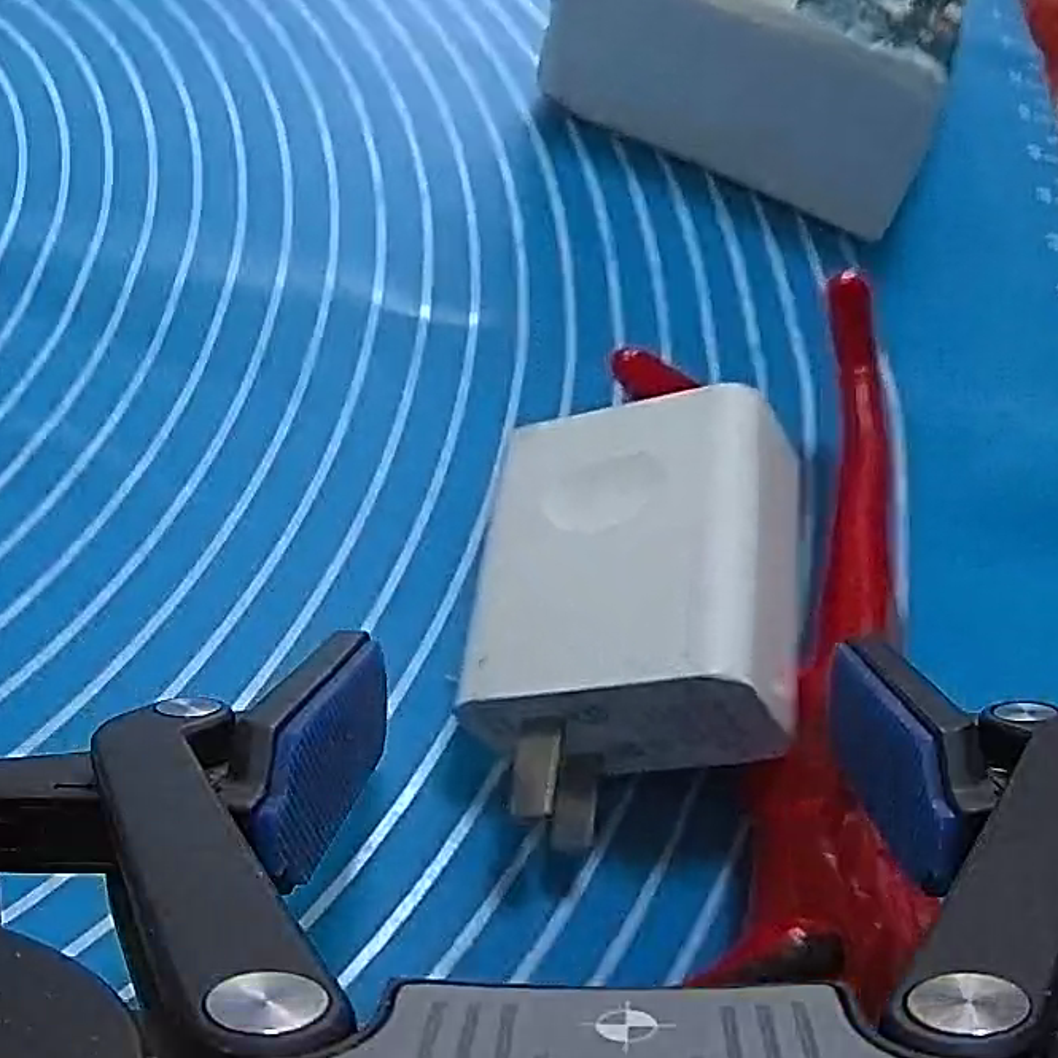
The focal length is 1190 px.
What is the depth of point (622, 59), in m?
0.261
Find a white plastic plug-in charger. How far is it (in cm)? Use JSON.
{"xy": [634, 583], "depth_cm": 16.0}
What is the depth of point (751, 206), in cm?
27.5
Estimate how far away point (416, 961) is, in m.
0.153
